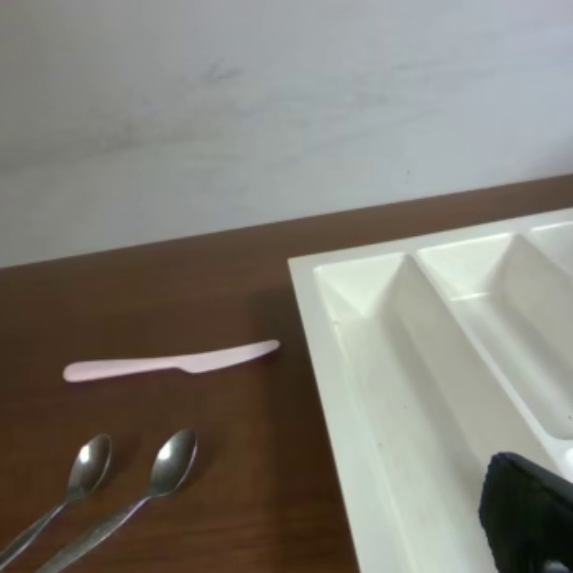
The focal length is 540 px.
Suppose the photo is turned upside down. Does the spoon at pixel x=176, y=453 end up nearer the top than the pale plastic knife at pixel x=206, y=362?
yes

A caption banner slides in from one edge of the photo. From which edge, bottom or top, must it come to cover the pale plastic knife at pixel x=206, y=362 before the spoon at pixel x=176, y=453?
top

